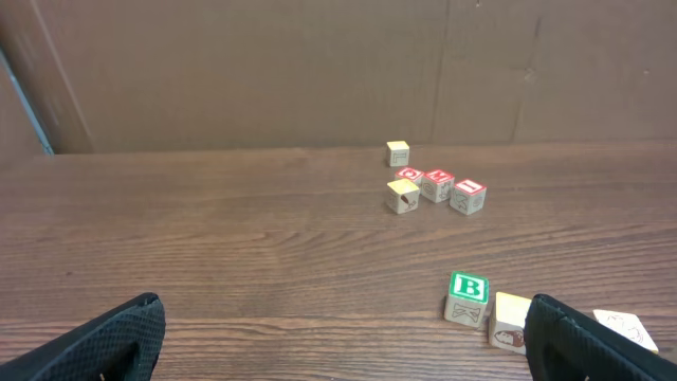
Query: How far do I need to slide sideways to line up with the red-and-white letter block at (469,192)?
Result: right by 15.3 centimeters
Query: Going 10 centimeters along the direction the fingers point: short of the red-and-white letter block at (469,192) still?
Result: yes
